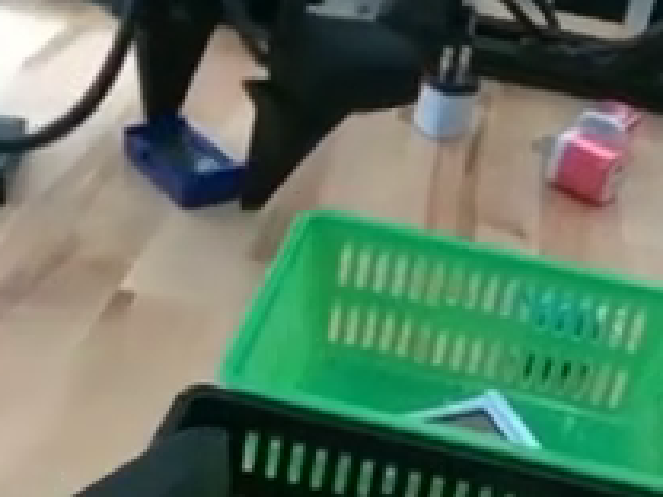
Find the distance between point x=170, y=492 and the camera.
Depth: 8.7 centimeters.

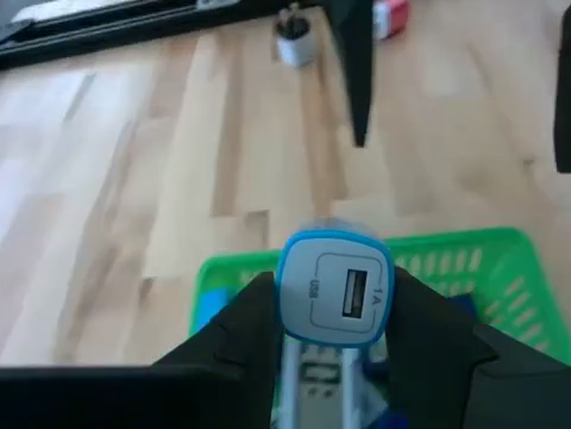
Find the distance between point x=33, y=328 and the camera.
Depth: 25.7 centimeters.

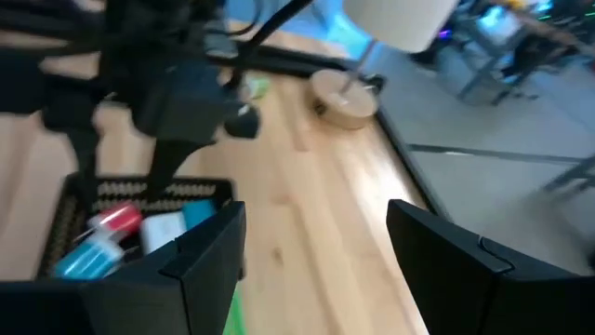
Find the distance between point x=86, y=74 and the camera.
Depth: 42.7 centimeters.

